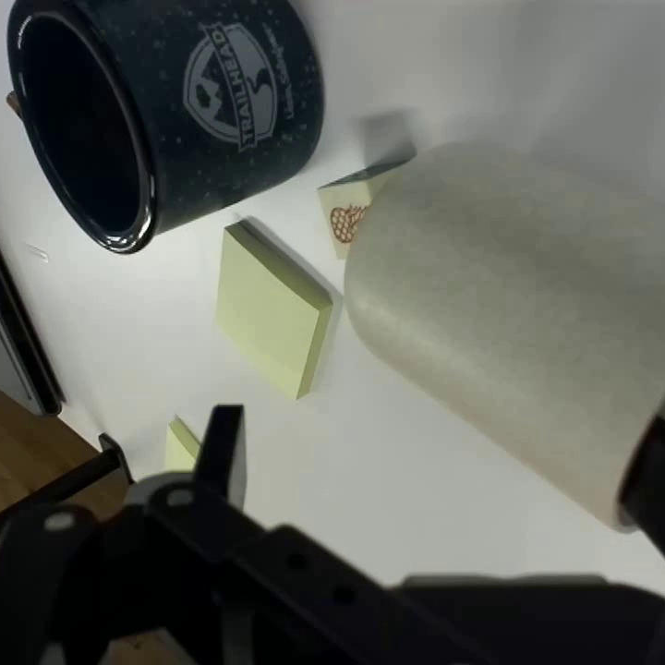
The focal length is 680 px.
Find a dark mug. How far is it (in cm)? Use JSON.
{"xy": [170, 86], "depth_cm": 24.2}
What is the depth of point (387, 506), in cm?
40.3
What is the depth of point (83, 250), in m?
0.578
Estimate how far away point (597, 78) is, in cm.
20.0
